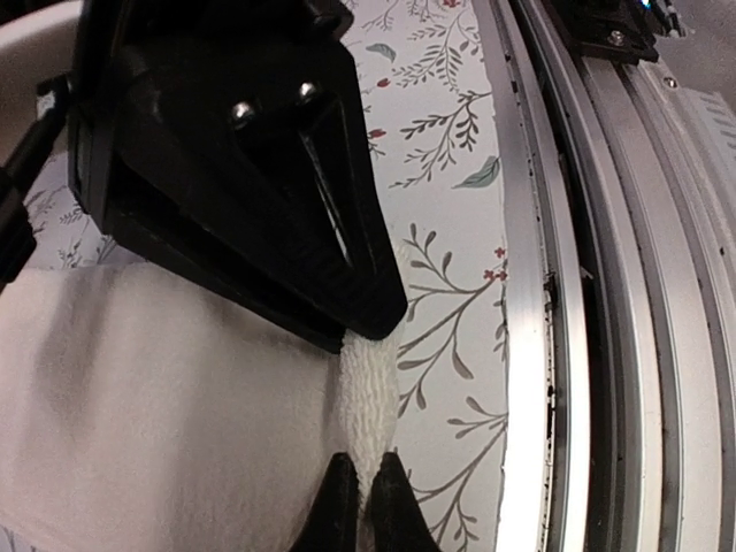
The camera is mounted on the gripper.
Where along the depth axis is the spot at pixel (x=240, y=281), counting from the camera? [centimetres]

10.2

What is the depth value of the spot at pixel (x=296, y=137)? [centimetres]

9.9

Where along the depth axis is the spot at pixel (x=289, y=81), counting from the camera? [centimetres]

8.3

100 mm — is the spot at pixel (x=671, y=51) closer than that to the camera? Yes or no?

No

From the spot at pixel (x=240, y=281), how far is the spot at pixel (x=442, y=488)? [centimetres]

8.6

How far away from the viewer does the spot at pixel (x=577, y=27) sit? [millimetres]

203

